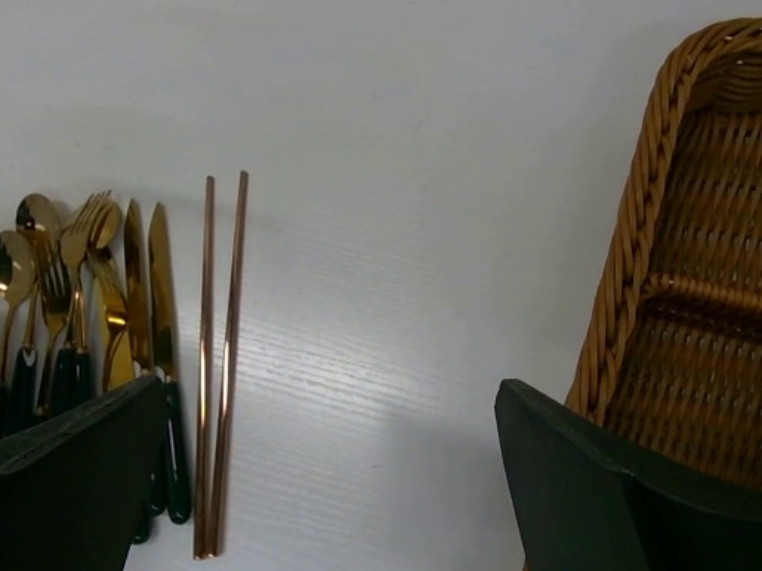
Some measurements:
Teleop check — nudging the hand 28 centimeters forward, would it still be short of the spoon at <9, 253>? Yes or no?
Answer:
No
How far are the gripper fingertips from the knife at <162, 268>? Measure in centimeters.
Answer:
24.5 centimeters
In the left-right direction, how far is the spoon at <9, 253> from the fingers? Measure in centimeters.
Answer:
Left by 21.4 centimeters
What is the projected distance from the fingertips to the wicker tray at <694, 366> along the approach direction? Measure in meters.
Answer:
0.083 meters
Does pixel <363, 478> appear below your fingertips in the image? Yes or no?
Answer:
Yes
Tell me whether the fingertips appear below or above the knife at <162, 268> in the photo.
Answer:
Below
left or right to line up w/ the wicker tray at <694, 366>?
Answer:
Right
